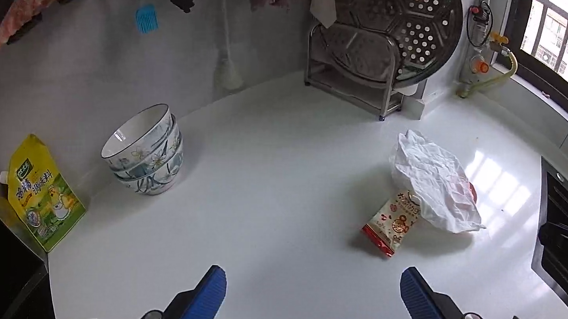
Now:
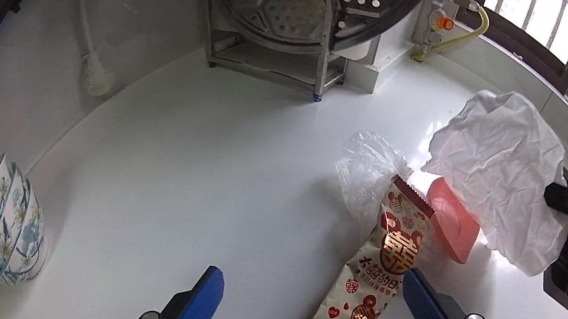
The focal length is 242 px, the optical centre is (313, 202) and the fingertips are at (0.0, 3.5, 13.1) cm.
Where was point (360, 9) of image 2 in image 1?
[412, 62]
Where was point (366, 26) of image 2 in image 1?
[416, 73]
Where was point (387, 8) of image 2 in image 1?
[429, 62]
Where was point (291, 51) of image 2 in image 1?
[366, 84]
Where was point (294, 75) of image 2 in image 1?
[367, 101]
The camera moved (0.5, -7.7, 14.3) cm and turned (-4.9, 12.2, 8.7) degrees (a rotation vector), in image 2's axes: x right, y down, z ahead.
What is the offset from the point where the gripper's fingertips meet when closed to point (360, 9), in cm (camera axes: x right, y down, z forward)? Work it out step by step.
Same point in image 1: (412, 62)
Lens distortion: too large to triangulate
Depth by eye ≈ 19.9 cm
Right of the camera ≈ 5.1 cm
Down from the camera ≈ -21.2 cm
Offset = (right, down, depth) - fingertips = (5.1, -21.2, 19.9) - (0.0, 3.5, 13.1) = (5.1, -24.7, 6.8) cm
Between the fingers? no
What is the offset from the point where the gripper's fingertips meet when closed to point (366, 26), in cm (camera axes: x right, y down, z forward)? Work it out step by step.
Same point in image 1: (416, 73)
Lens distortion: too large to triangulate
Depth by eye ≈ 21.0 cm
Right of the camera ≈ 5.8 cm
Down from the camera ≈ -19.4 cm
Offset = (right, down, depth) - fingertips = (5.8, -19.4, 21.0) - (0.0, 3.5, 13.1) = (5.8, -22.9, 7.9) cm
Between the fingers? no
